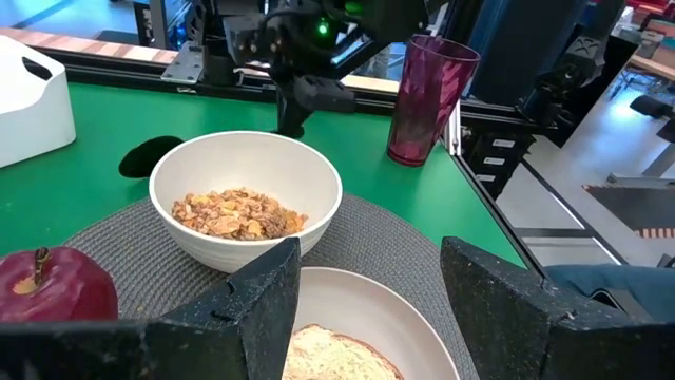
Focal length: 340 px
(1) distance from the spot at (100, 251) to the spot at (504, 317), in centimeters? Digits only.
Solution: 31.4
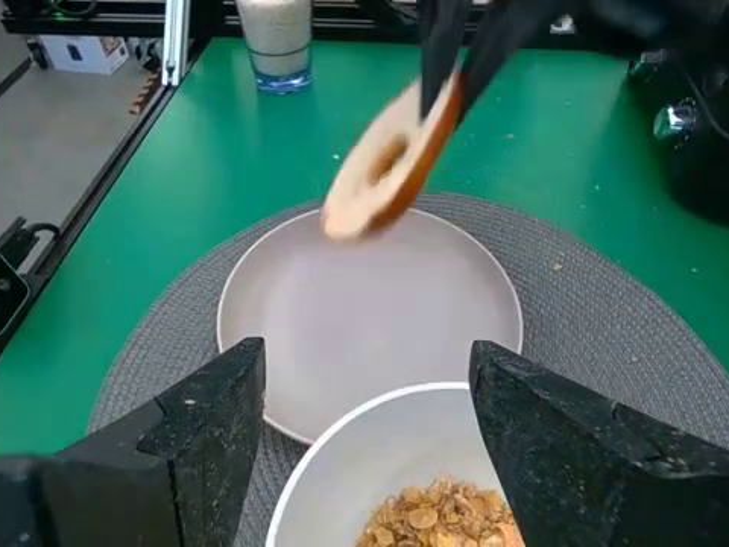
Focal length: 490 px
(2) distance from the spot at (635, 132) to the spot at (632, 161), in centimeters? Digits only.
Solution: 5.0
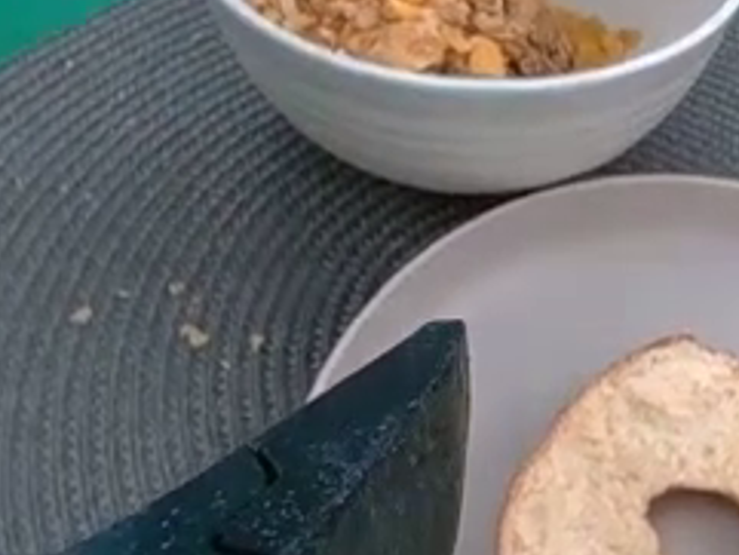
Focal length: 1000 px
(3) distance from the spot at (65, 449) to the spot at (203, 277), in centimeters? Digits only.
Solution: 5.3
